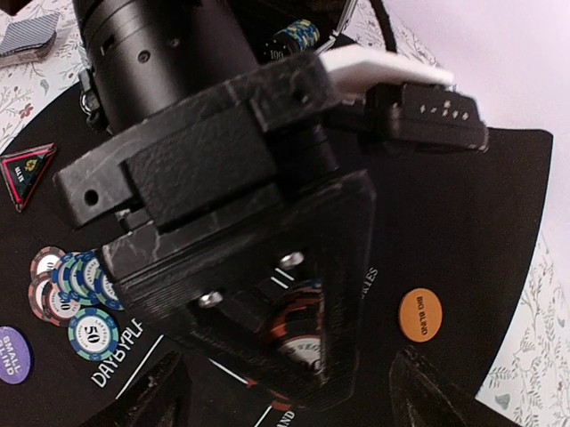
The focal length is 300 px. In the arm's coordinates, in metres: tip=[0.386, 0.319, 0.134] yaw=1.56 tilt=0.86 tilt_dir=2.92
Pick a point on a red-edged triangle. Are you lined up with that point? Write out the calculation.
Red-edged triangle: at (24, 166)
Where the gripper would land, going straight down: (290, 366)
Error right in the image: about -0.219 m
Error up in the image: about 0.134 m
Image right, in the arm's axes = (cos(yaw), sin(yaw)) = (cos(1.56), sin(1.56)) = (0.011, 1.000)
Image up, in the arm's axes = (-sin(yaw), cos(yaw)) = (-1.000, 0.011)
Move = error right * image right + error up * image up = -0.219 * (0.011, 1.000) + 0.134 * (-1.000, 0.011) = (-0.136, -0.218) m
Goal = tip + move = (0.386, 0.319) + (-0.136, -0.218) = (0.250, 0.101) m
Distance to move = sqrt((-0.136)^2 + (-0.218)^2) = 0.257 m
Lined up (within 0.02 m)? 0.257 >= 0.02, so no
